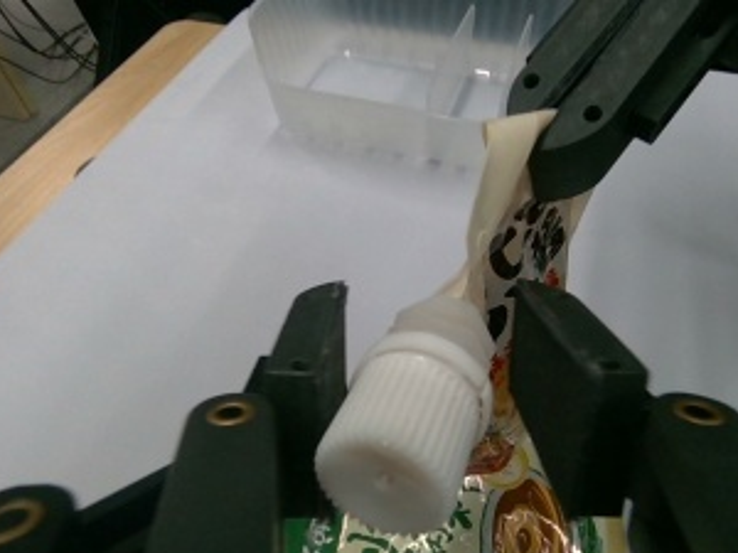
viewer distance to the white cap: 0.07 m
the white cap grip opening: 0.02 m
